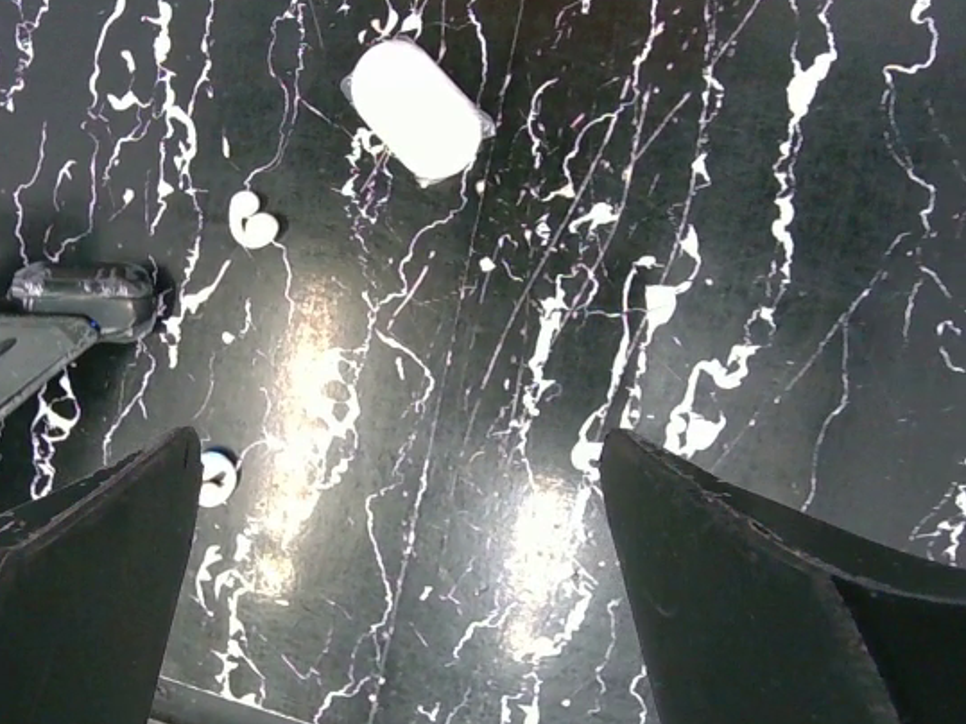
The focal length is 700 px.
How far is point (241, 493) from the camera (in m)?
0.367
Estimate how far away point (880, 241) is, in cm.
29.7
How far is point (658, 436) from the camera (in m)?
0.323
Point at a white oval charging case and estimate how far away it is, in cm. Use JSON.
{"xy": [418, 112], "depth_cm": 30.9}
